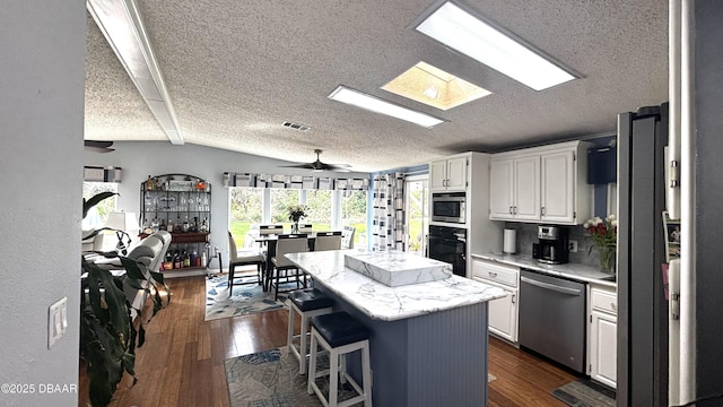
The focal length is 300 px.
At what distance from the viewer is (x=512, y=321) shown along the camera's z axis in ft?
9.90

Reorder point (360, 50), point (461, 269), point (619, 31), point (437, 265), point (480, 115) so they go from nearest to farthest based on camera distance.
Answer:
1. point (619, 31)
2. point (360, 50)
3. point (437, 265)
4. point (480, 115)
5. point (461, 269)

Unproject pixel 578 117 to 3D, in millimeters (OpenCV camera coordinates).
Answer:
(1853, -736, 2537)

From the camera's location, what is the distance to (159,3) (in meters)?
1.67

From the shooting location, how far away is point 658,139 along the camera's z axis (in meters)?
1.18

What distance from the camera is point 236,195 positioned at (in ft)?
20.4

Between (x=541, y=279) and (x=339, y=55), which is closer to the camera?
(x=339, y=55)

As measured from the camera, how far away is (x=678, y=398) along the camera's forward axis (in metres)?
0.59

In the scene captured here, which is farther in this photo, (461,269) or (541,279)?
(461,269)

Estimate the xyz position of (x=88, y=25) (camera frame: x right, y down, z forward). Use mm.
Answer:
(-1800, -1174, 1965)

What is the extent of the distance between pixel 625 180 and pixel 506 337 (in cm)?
234

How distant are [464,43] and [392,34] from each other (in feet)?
1.34

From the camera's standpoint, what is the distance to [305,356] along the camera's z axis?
8.26 feet

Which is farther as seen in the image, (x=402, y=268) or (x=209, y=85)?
(x=209, y=85)

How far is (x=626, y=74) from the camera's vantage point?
1.79m

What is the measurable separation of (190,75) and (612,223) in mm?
3922

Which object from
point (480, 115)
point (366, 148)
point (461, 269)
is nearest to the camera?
point (480, 115)

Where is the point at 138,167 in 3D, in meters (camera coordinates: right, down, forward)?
(-4.08, -0.65, 5.45)

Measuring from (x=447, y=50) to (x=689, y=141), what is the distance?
4.82 ft

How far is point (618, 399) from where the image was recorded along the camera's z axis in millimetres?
1338

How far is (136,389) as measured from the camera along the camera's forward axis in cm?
229

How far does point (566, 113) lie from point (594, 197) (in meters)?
1.01

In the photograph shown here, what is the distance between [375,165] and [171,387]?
461cm
